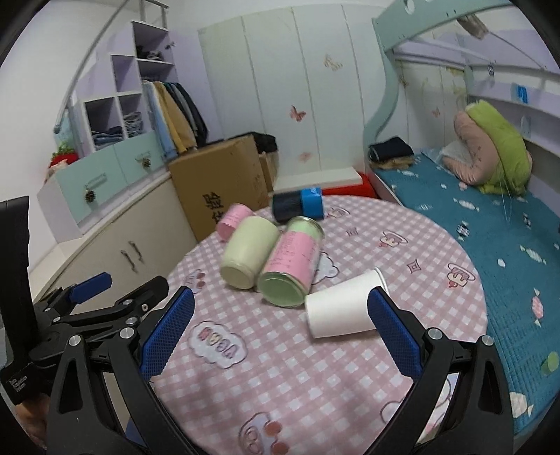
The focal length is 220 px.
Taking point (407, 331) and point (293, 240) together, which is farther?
point (293, 240)

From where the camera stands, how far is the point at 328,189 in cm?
145.3

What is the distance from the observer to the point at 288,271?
0.26 meters

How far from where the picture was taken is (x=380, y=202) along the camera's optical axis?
472 mm

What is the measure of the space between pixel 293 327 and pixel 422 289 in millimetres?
188

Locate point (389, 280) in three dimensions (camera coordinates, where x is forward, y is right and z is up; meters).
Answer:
(0.280, 0.160, -0.076)

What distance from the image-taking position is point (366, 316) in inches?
7.64

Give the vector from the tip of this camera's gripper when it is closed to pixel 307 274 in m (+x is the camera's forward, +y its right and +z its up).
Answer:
(0.143, 0.035, -0.023)

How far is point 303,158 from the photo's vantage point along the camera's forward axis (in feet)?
5.52

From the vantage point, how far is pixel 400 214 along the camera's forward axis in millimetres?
413

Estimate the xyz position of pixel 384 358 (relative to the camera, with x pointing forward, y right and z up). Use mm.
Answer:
(186, 115, -144)

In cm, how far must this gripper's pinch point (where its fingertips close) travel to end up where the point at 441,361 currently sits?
9.9

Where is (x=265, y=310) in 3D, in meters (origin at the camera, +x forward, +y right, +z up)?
(0.291, -0.020, -0.116)

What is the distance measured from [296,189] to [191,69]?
4.227 feet

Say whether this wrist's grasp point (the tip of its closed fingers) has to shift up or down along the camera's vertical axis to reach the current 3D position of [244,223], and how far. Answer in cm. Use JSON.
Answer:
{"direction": "up", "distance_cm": 4.4}

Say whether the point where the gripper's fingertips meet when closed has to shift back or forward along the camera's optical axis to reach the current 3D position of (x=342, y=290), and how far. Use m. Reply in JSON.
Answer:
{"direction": "forward", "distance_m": 0.088}

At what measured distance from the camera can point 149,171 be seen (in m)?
1.05

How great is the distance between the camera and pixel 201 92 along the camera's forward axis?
1.36 meters

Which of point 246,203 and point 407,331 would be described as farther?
point 246,203

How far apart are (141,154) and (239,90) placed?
91.6cm

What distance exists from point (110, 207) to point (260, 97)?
4.247ft

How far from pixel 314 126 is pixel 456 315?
162.1 cm

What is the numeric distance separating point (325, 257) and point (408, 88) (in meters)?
1.74

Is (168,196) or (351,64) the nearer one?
(168,196)

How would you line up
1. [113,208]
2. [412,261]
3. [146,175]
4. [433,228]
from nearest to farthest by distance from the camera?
[412,261], [433,228], [113,208], [146,175]

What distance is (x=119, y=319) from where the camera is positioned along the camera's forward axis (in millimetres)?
90

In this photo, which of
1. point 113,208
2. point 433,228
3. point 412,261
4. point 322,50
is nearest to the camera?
point 412,261
